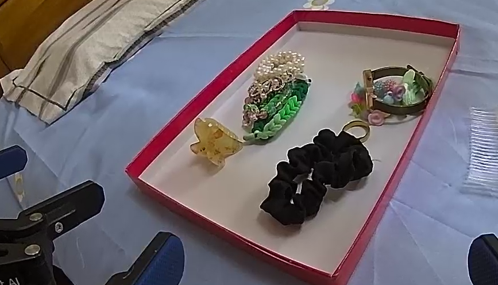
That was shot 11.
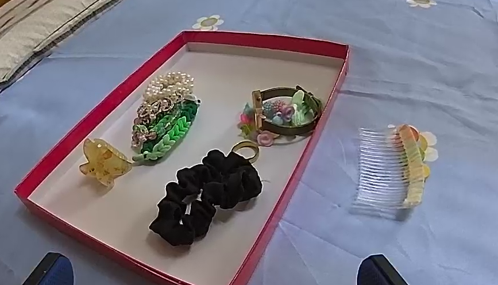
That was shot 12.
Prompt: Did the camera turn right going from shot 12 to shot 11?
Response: no

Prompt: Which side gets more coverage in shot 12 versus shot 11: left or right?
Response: right

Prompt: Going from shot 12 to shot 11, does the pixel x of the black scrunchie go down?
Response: no

